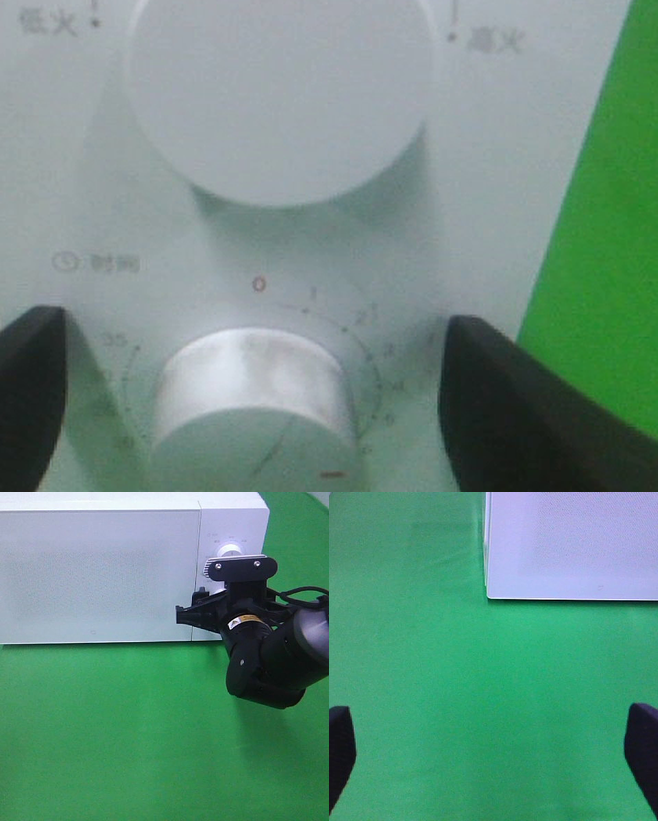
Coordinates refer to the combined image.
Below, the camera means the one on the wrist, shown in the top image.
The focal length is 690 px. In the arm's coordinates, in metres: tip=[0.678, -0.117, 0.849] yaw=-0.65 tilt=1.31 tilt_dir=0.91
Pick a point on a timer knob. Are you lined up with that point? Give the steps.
Timer knob: at (260, 419)
Where the gripper would land if it went straight down: (262, 357)
Gap right in the image ~ -0.001 m
Gap up in the image ~ -0.011 m
Image right, in the arm's axes = (cos(yaw), sin(yaw)) = (cos(-0.65), sin(-0.65)) = (0.796, -0.605)
Image up, in the arm's axes = (-sin(yaw), cos(yaw)) = (0.605, 0.796)
Move = gap right * image right + gap up * image up = -0.001 * (0.796, -0.605) + (-0.011) * (0.605, 0.796) = (-0.007, -0.008) m
New position = tip + move = (0.678, -0.117) + (-0.007, -0.008) = (0.671, -0.125) m
Distance to move = sqrt((-0.007)**2 + (-0.008)**2) = 0.011 m
Lined up (within 0.02 m)? 0.011 < 0.02, so yes
